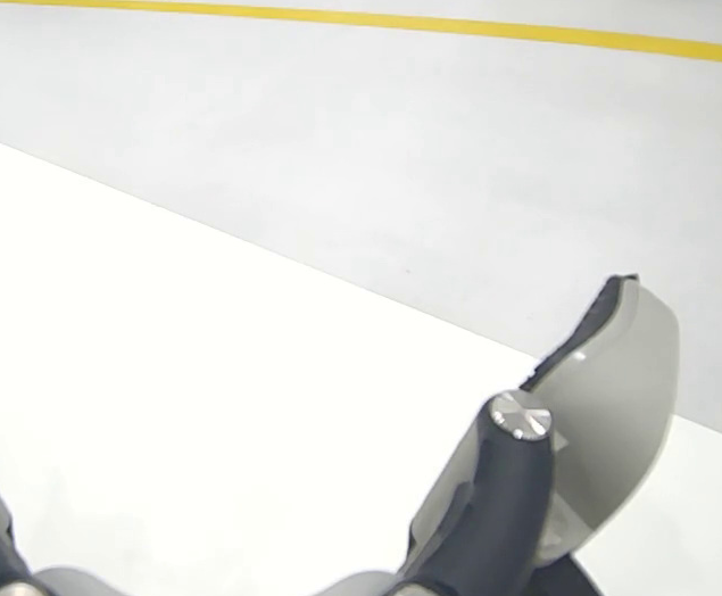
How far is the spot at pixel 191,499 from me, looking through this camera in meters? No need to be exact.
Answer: 0.3 m.
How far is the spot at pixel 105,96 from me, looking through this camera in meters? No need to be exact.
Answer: 1.8 m.
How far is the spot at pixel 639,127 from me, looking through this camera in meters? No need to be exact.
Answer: 1.4 m.
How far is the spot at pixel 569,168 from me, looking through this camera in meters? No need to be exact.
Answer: 1.3 m.
